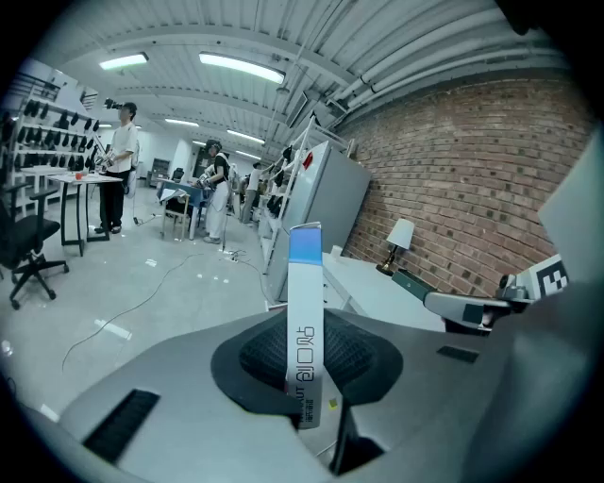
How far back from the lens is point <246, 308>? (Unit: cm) 125 centimetres.
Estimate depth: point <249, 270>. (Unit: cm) 189 centimetres.
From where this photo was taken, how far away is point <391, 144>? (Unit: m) 1.22 metres.
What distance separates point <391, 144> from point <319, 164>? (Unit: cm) 89 centimetres.
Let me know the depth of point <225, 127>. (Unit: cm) 387 centimetres.
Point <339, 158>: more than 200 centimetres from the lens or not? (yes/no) No.
